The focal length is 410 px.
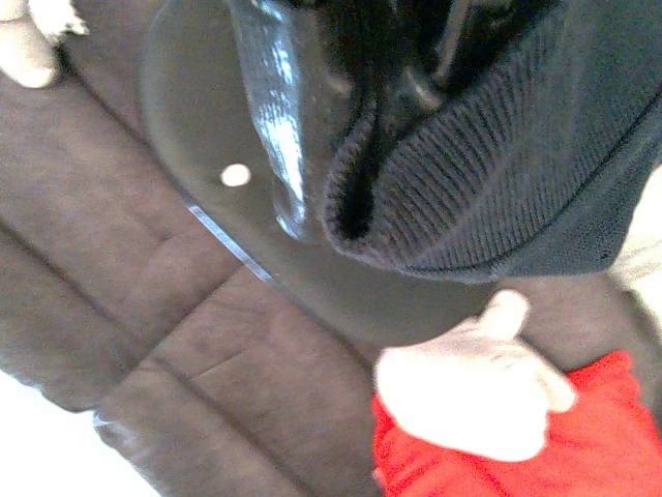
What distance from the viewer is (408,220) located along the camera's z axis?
62 mm

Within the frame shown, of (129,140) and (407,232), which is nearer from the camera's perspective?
(407,232)

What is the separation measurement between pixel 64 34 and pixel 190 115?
553 millimetres

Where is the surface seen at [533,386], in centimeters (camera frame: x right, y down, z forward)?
(27.8, 18.3, 55.9)

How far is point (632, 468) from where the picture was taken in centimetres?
60.1

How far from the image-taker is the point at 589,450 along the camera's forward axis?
2.068 feet

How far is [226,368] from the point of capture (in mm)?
822

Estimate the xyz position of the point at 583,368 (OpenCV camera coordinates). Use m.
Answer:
(0.418, 0.190, 0.671)

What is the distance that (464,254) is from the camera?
0.072 m

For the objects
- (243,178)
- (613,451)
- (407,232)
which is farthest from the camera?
(613,451)

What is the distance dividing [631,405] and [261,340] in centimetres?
64.4

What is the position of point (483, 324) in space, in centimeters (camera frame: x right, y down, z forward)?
(23.2, 10.8, 61.9)

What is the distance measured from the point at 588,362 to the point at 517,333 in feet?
0.453

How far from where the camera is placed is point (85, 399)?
76.8 centimetres

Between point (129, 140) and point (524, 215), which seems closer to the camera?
point (524, 215)

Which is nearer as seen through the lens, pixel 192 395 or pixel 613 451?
pixel 613 451

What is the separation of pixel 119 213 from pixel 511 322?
720 mm

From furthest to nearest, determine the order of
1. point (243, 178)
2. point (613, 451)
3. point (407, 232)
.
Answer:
1. point (613, 451)
2. point (243, 178)
3. point (407, 232)

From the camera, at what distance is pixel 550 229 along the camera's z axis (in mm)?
82

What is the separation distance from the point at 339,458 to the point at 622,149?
0.915 m

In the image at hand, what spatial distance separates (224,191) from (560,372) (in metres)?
0.632

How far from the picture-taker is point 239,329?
0.837 meters

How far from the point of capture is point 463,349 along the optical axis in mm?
597
